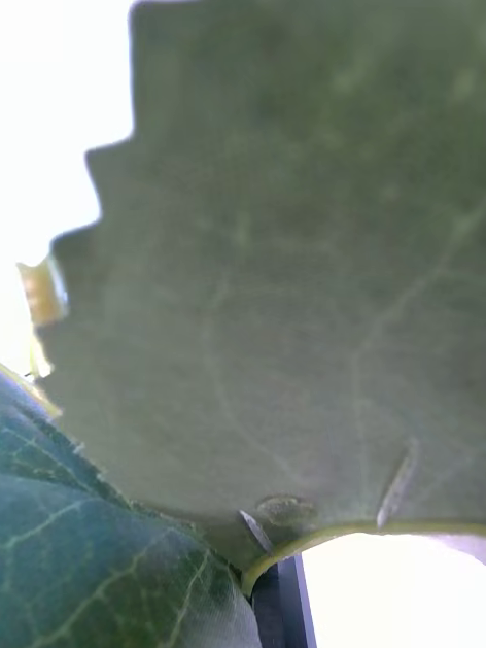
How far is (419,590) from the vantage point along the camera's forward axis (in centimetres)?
40.7

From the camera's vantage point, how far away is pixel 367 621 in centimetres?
42.0

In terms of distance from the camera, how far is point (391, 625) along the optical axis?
0.400 m

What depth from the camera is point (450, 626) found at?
360mm
